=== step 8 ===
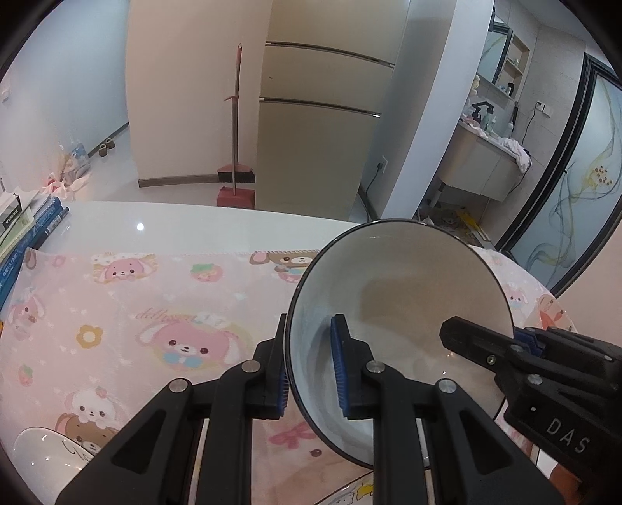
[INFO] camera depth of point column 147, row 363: 14 cm
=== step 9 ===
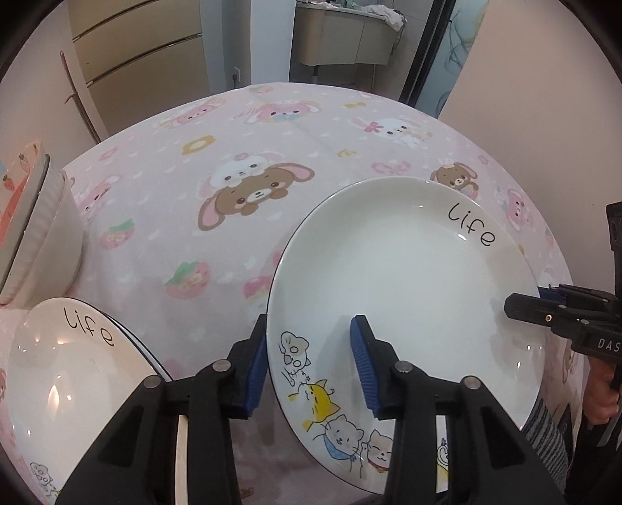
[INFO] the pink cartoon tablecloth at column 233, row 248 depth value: 15 cm
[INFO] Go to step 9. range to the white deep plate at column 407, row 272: 15 cm
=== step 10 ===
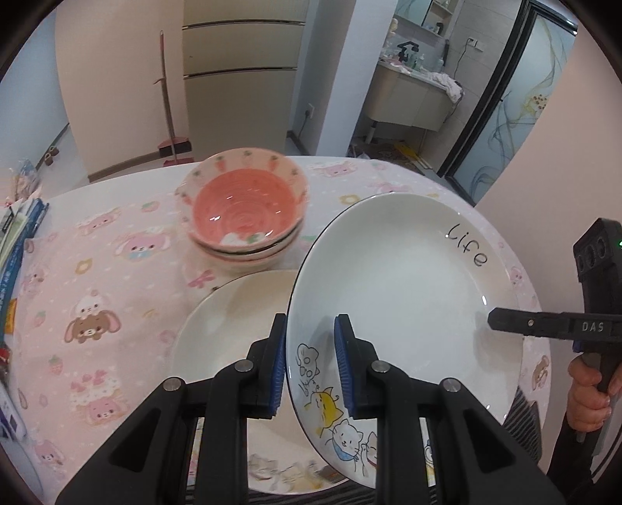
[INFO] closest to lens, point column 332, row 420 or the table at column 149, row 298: point column 332, row 420
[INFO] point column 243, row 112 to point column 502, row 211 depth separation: 48 cm
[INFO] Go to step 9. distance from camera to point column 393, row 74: 144 cm
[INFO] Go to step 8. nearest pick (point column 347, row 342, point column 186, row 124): point column 347, row 342
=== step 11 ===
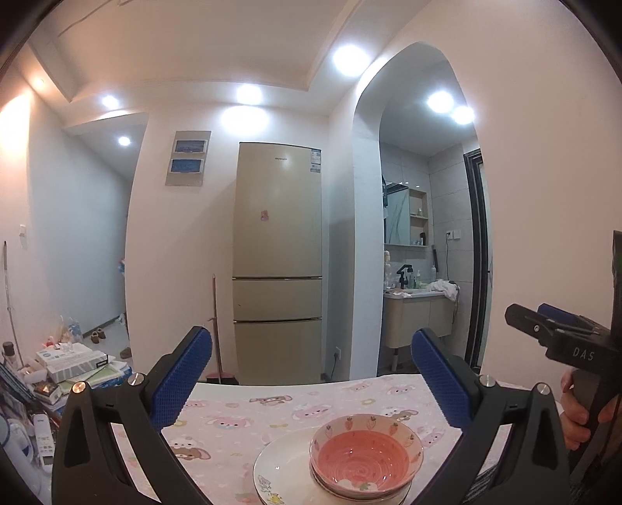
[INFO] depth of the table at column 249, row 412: 42 cm
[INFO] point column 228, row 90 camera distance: 158 cm
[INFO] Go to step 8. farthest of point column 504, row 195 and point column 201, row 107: point column 504, row 195
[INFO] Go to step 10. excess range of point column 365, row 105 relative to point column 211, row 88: 53 cm
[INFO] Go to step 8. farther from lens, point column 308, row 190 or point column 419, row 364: point column 308, row 190
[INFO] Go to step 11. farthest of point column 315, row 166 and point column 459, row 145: point column 459, row 145
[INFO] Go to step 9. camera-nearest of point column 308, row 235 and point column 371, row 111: point column 308, row 235
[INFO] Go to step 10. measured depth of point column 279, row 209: 26 cm
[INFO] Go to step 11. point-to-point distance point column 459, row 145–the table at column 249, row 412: 270 cm
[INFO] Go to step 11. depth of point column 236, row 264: 129 cm
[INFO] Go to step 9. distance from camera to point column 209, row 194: 17 cm
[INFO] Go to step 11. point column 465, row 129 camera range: 169 cm
